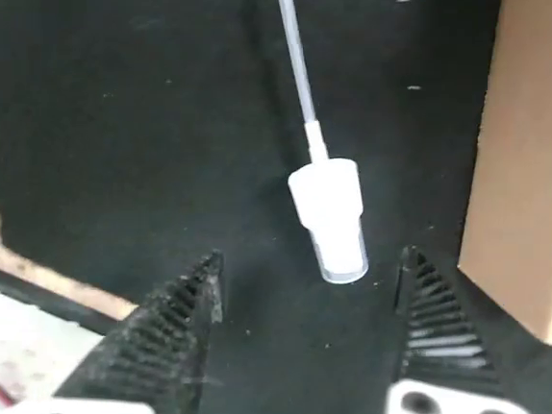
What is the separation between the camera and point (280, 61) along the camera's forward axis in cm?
14.8

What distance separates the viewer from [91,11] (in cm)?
13.5

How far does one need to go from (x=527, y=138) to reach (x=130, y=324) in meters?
0.131

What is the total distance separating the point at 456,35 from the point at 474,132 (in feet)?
0.118

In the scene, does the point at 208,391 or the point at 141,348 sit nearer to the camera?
the point at 141,348

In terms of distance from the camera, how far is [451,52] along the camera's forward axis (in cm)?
15.5

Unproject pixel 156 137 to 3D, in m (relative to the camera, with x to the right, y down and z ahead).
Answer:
(-0.042, -0.024, 0.150)

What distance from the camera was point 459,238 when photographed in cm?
18.0

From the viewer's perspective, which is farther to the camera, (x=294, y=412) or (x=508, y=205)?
(x=294, y=412)

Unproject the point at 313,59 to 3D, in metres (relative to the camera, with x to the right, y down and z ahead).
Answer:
(0.013, -0.050, 0.149)

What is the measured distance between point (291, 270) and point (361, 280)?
0.030 m

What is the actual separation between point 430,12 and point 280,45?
5.2 centimetres

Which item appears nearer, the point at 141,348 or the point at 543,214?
the point at 141,348

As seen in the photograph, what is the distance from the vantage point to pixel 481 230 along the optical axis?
0.168 metres

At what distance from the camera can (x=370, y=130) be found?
0.524 ft

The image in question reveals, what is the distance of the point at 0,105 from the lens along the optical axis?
140mm

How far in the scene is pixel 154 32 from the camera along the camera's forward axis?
0.140m
